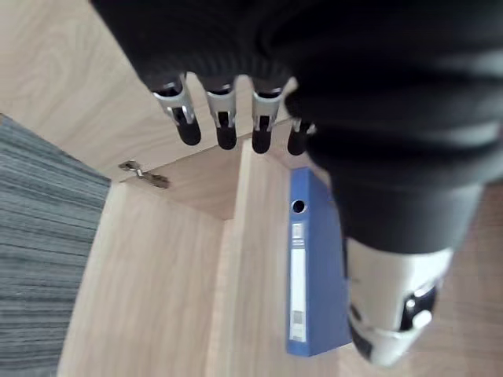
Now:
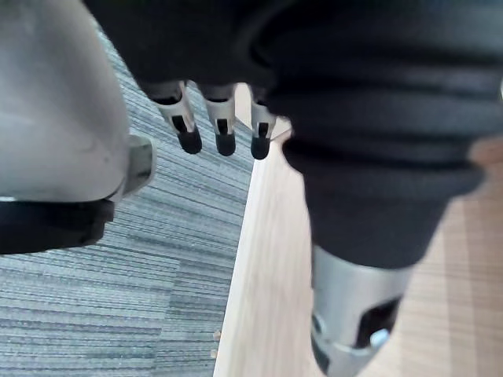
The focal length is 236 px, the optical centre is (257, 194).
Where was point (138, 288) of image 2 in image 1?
out of view
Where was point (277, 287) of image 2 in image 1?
[113, 330]
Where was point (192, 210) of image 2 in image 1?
[14, 261]
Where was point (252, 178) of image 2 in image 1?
[100, 218]
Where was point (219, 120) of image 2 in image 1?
on the gripper
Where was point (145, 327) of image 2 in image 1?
out of view
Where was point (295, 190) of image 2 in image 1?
[145, 231]
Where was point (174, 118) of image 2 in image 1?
on the gripper
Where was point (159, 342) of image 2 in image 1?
out of view
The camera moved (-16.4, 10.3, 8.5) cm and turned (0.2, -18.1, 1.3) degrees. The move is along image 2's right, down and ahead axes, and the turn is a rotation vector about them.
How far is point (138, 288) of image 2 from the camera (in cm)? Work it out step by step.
Match in image 1: out of view, so can't triangulate
Depth by eye ≈ 39.0 cm
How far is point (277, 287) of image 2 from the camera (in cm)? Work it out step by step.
Match in image 1: (113, 330)
Lens distortion: small
Corrected for the turn = (113, 330) rotated by (-0.2, 18.1, -1.3) degrees = (204, 317)
Parallax in x = 204 - 277 = -73 px
Pixels from centre = 204 - 257 = -53 px
Depth = (focal length * move right - pixels from centre * move ahead) / parallax = (236 * (-16.4) - (-53) * 8.5) / (-73) = (-3870.4 - (-450.5)) / (-73) = -3419.9 / (-73) = 46.8 cm
